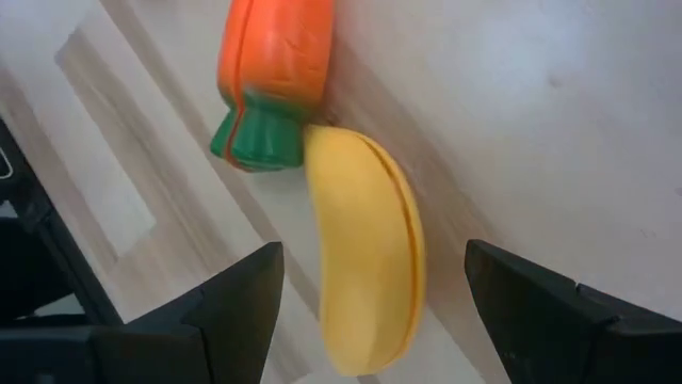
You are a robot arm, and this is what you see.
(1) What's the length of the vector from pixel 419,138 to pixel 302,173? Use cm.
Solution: Approx. 5.1 cm.
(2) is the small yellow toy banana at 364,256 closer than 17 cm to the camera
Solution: Yep.
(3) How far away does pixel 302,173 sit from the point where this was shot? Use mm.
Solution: Approx. 148 mm.
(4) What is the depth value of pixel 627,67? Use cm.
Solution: Approx. 11.2 cm.
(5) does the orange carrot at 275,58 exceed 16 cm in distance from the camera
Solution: Nope.
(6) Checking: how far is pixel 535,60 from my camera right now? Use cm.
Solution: Approx. 12.0 cm.
